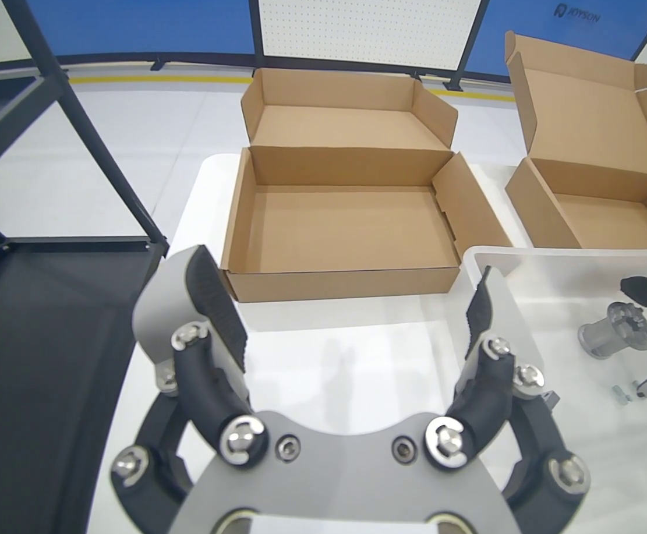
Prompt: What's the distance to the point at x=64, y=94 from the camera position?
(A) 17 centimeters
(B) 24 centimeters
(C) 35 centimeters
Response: C

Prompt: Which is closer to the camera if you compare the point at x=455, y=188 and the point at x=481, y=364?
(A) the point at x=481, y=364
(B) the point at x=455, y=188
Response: A

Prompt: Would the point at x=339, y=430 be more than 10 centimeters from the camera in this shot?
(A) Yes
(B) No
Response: A

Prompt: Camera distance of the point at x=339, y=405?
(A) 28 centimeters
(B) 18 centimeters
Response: A

